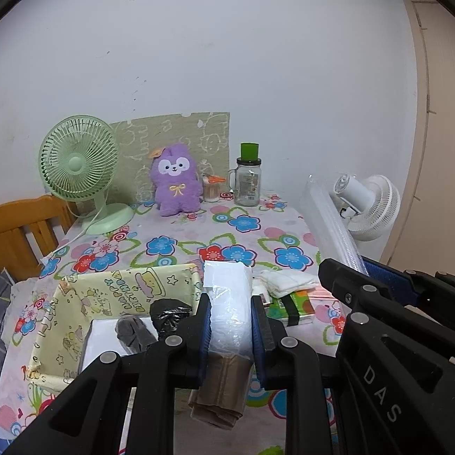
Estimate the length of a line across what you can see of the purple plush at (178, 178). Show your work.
Real span: about 13.0 cm
Endpoints: (153, 184), (197, 175)
Apparent span = sqrt((197 - 153)^2 + (184 - 175)^2) = 45 px
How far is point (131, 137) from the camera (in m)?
0.566
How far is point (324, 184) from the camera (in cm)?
83.1
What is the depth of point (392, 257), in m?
1.091
